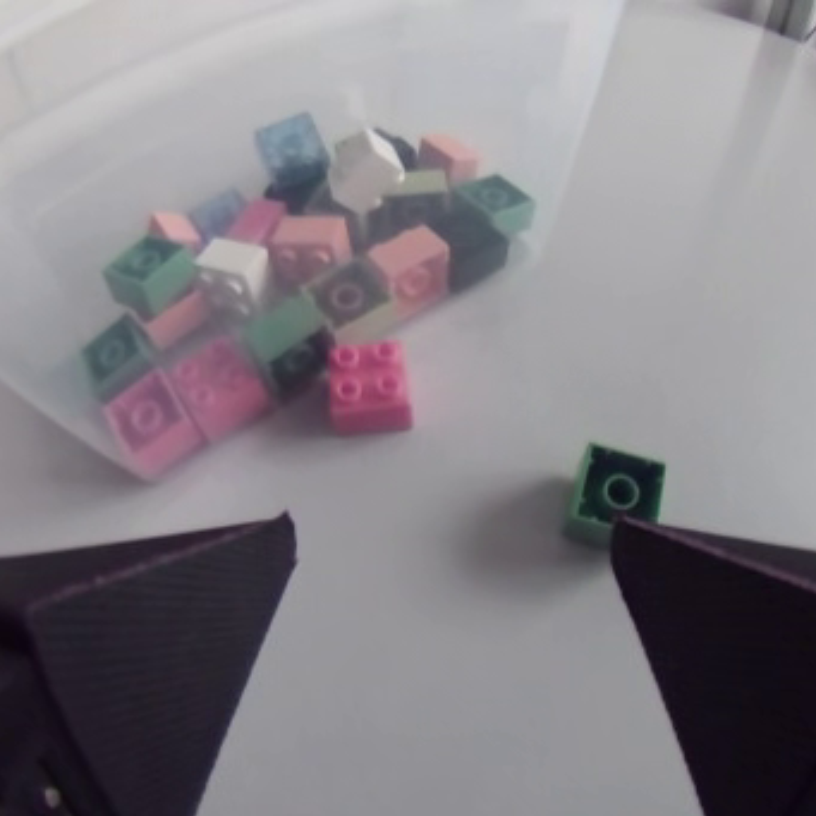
Suppose a coordinate system puts the pink brick at (369, 384) at a lower x than the green brick at (620, 479). Toward which image side, right or left, does x increase?
right
If the picture were rotated 270 degrees clockwise, would the pink brick at (369, 384) appear below or above the green brick at (620, 479)?
below
